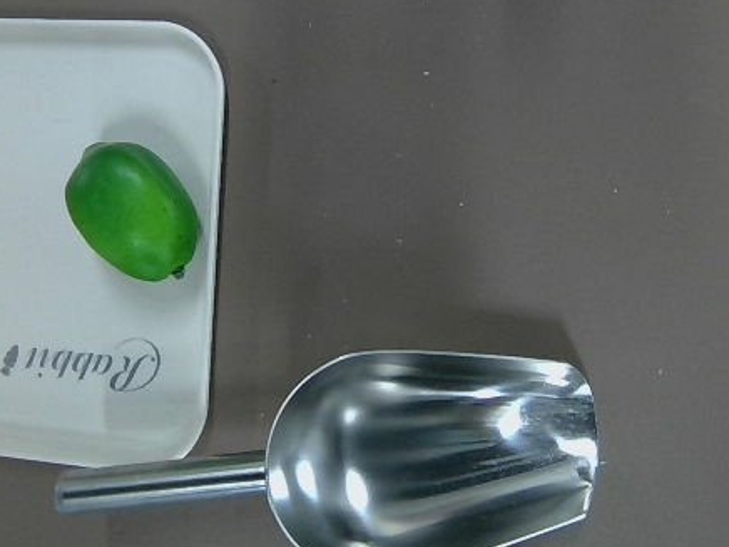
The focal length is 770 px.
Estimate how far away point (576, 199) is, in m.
0.354
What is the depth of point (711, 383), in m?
0.344
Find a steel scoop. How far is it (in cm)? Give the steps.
Position in the image: (407, 464)
Endpoints: (149, 465), (596, 465)
Apparent size = 596 - 149 = 447 px
Actual size: about 19.9 cm
Distance from the camera = focal length * actual size / apparent size = 770 * 19.9 / 447 = 34.3 cm
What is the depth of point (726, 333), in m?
0.343
